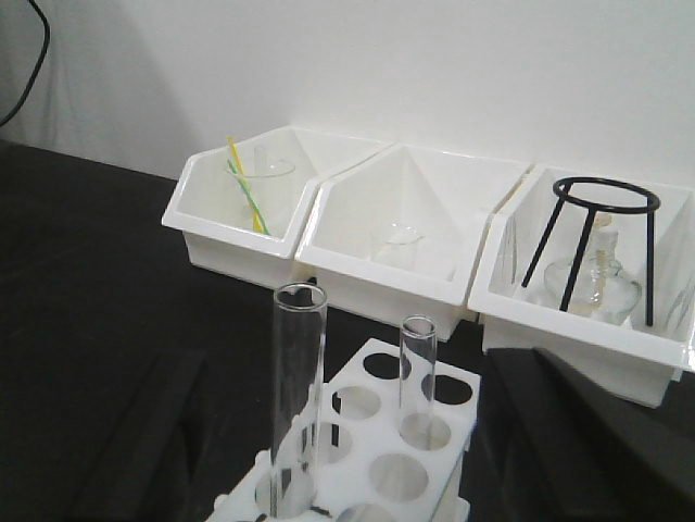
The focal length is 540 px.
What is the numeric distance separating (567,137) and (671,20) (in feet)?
0.44

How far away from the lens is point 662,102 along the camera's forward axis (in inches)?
19.98

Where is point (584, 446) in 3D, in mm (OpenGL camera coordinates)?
(35, -30, -80)

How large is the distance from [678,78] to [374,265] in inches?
13.02

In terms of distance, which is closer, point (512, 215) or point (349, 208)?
point (512, 215)

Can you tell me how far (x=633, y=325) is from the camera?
0.46 m

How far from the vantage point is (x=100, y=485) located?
2.82 inches

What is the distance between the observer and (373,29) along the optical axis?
61.3 centimetres

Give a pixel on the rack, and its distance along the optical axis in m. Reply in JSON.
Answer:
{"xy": [383, 433], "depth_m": 0.247}

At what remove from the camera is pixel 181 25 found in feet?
2.42

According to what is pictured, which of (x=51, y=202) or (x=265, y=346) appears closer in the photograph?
(x=265, y=346)

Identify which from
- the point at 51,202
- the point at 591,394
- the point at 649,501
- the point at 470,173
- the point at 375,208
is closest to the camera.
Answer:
the point at 649,501

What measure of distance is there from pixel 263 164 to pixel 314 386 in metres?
0.48

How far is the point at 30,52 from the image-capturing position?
2.959 feet

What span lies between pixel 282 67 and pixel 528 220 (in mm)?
372

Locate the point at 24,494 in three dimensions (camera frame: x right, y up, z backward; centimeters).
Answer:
(-19.3, -14.9, -32.3)

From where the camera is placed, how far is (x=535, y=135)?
571 mm

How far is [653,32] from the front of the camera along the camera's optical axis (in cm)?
49.2
